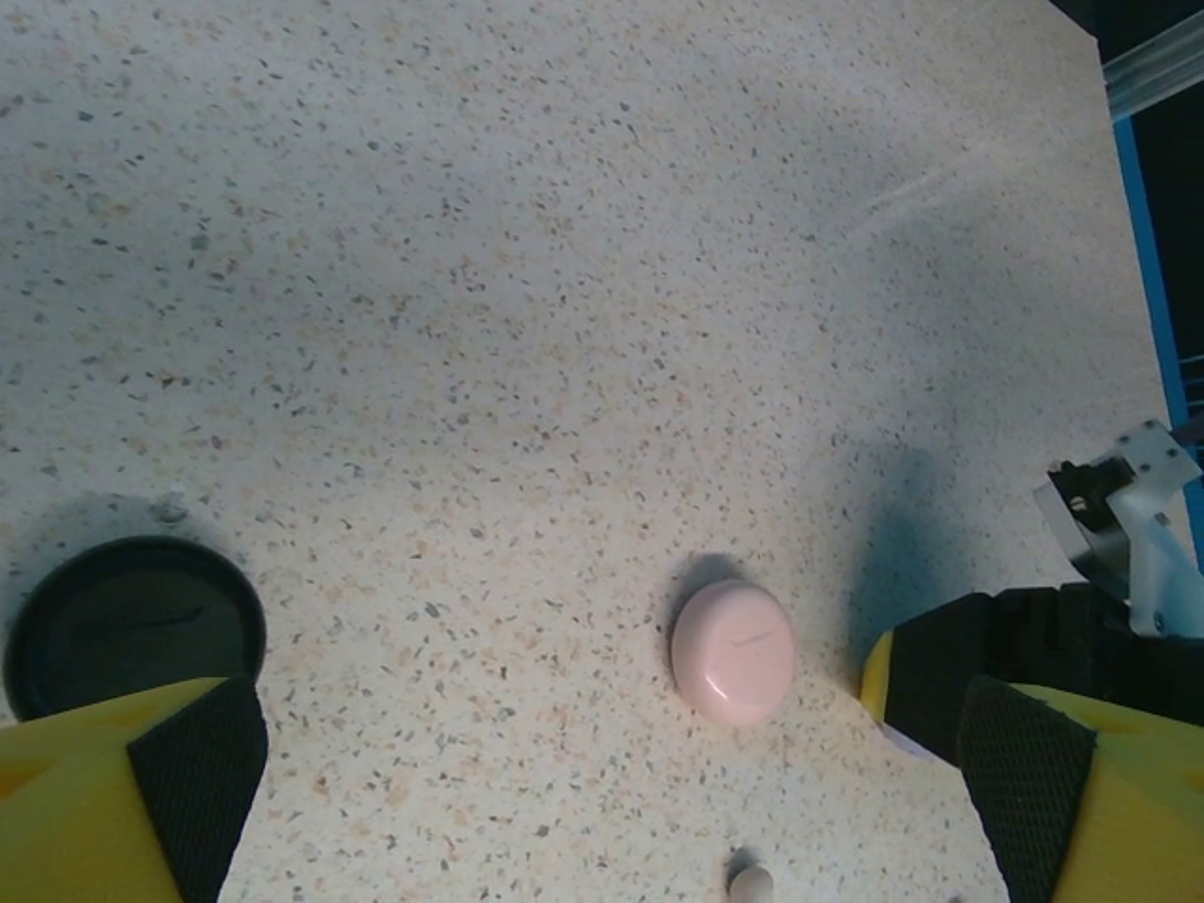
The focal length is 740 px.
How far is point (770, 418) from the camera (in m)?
0.304
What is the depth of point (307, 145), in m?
0.216
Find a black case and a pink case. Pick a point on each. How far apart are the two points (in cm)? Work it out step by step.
Black case: pixel (132, 625), depth ~ 15.5 cm
Pink case: pixel (732, 651), depth ~ 24.4 cm
Offset in the image plane ~ 14.7 cm
Depth offset = 24.4 - 15.5 = 8.9 cm
Total distance = sqrt(offset in the image plane**2 + depth offset**2) = sqrt(14.7**2 + 8.9**2) = 17.2 cm
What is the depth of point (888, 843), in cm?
29.6
